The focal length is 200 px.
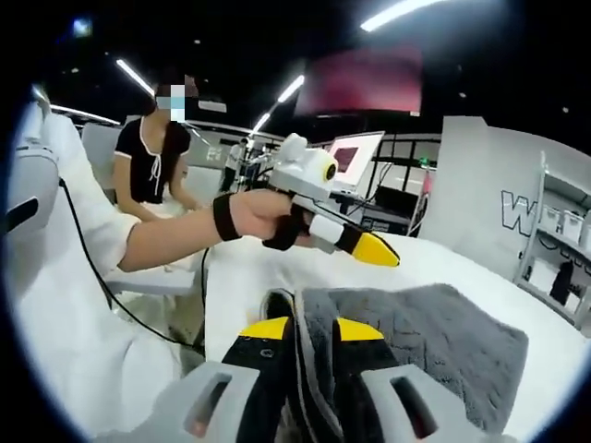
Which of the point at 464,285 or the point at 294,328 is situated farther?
the point at 464,285

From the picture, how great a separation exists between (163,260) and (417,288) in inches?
15.95

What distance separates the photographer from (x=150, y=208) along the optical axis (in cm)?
58.9

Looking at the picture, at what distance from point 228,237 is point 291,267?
0.106 m

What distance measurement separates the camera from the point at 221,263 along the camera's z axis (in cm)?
25.3

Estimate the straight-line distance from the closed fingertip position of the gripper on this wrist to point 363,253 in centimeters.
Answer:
8.4

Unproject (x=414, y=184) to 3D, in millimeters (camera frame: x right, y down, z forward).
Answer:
(2097, -884, 3252)

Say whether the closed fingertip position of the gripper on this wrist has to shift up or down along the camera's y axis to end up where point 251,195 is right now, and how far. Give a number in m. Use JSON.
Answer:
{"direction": "up", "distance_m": 0.100}

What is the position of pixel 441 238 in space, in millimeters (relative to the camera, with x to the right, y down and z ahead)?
(1860, 115, 2176)

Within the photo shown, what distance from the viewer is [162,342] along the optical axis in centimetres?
19.9

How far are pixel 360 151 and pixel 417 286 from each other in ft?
1.681

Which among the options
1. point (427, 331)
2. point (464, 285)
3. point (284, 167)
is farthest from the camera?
point (464, 285)

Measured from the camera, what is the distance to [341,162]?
721mm

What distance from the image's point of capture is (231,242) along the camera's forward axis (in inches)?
12.72

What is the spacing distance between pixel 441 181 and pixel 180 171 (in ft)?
9.670

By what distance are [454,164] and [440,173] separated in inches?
10.93

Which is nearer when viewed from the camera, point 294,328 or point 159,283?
point 294,328

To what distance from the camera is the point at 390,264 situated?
0.183 metres

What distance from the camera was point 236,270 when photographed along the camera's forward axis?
0.246 metres

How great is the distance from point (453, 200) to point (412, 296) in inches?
103.75

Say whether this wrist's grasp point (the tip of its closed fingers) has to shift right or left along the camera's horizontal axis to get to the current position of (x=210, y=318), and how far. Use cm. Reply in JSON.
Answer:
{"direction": "left", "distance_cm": 9.9}

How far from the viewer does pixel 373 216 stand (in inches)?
88.29

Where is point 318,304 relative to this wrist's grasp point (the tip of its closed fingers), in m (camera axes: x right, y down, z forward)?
(0.001, 0.012, 0.040)

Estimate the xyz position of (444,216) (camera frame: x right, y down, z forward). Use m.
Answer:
(1.902, -0.187, 2.158)

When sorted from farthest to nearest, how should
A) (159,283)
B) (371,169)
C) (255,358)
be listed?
(371,169), (159,283), (255,358)

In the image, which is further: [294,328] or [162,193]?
[162,193]

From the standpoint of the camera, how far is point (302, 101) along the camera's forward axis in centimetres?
77.4
